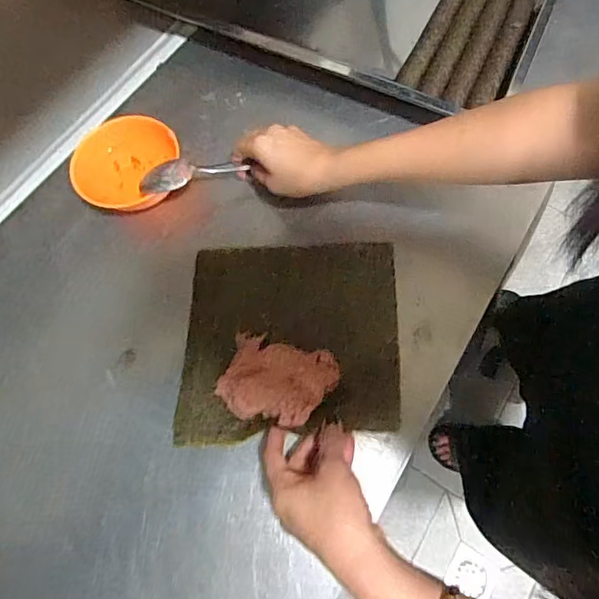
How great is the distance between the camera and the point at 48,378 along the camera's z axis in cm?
53.0

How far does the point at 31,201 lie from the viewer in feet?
1.933

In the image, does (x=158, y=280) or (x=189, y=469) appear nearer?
(x=189, y=469)

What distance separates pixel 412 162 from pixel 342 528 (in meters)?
0.279

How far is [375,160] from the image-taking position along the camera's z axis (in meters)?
0.418

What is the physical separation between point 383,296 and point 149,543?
0.932 ft

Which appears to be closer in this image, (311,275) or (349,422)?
(349,422)

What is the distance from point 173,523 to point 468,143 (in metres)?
0.399

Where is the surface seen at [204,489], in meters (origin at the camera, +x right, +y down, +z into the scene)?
(-0.073, 0.155, 0.476)

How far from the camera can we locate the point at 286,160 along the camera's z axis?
458 millimetres

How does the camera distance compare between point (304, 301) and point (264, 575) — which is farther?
point (304, 301)

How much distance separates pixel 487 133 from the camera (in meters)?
0.358

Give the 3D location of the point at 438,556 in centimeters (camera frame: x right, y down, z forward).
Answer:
(31.5, 54.5, 114.5)

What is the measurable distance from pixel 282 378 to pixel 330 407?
4.9 cm

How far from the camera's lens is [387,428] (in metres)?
0.434

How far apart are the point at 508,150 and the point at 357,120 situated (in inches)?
9.27

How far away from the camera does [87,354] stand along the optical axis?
20.91 inches

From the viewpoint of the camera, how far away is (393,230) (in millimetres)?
508

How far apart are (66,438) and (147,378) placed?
0.080 metres

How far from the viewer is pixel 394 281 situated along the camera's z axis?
1.618ft

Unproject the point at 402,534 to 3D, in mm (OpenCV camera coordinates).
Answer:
(241, 501, 1163)

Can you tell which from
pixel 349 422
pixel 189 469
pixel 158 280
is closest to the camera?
pixel 349 422

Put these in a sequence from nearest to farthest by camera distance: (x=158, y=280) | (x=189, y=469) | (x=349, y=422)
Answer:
(x=349, y=422), (x=189, y=469), (x=158, y=280)
